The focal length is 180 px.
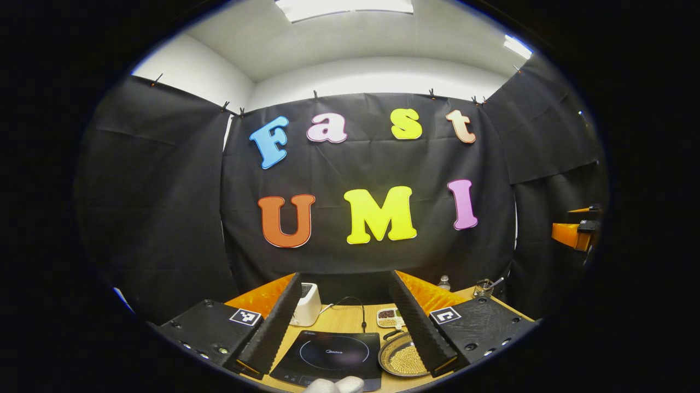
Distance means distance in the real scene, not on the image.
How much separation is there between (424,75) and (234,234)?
2034 mm

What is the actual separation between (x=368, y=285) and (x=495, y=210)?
876 millimetres

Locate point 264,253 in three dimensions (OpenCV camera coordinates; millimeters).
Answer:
(-449, 330, 819)

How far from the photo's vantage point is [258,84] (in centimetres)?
137.4

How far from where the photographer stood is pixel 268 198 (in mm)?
861

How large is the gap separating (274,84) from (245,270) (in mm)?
1941

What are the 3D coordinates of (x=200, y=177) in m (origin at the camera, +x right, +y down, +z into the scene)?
(-0.823, -0.141, 0.707)

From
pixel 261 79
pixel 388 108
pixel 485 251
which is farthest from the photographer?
pixel 261 79

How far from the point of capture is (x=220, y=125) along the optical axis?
83.7 cm

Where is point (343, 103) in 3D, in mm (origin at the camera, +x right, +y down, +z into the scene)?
(-33, -694, 966)

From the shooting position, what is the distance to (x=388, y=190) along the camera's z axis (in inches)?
34.89

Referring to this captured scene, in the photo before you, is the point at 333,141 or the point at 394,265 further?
the point at 333,141

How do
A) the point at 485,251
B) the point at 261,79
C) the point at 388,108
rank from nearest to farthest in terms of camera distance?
1. the point at 485,251
2. the point at 388,108
3. the point at 261,79

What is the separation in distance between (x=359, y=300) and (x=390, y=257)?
306 millimetres

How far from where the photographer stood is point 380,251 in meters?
0.82

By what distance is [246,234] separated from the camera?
2.716 ft

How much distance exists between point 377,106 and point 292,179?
0.75 metres

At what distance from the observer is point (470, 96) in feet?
3.43

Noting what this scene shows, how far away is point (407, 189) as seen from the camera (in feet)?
2.89

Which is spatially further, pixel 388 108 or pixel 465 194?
pixel 388 108

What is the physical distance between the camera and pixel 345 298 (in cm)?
76.9

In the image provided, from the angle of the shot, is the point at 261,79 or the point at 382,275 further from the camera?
the point at 261,79

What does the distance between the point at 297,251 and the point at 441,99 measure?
153.2 cm
